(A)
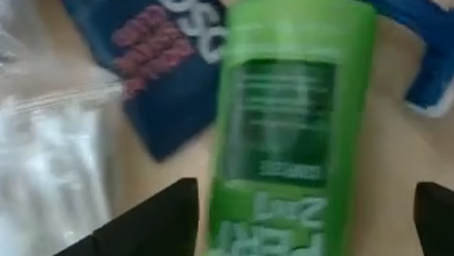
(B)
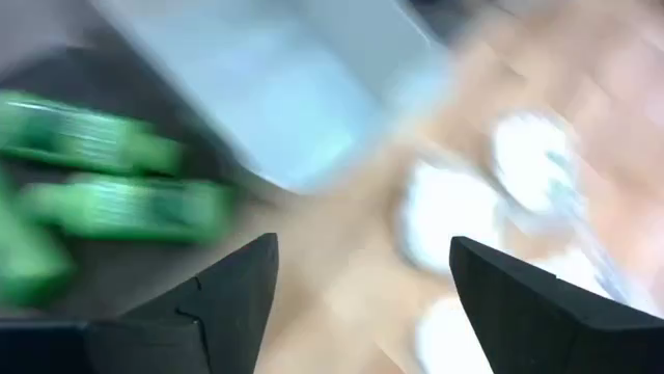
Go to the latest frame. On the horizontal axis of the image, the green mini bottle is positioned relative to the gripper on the left.
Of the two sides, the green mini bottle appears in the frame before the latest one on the right.
